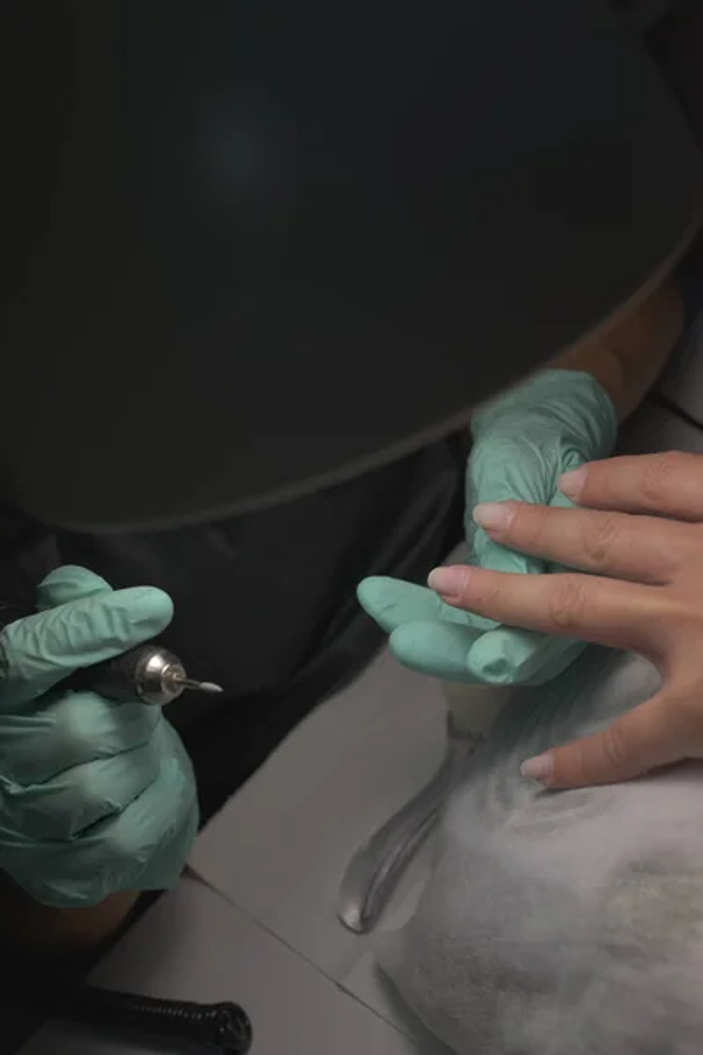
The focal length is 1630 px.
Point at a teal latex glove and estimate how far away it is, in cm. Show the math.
Position in the image: (503, 475)
Edges: (443, 679), (570, 373)
Size in the image = √((570 − 443)² + (679 − 373)²) = 331 px
Real size ≈ 13.0 cm
Depth = focal length × real size ÷ size in the image = 1630 × 13.0 ÷ 331 = 64.0 cm
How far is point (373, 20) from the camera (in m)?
0.355
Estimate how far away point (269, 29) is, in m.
0.350
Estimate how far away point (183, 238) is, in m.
0.349
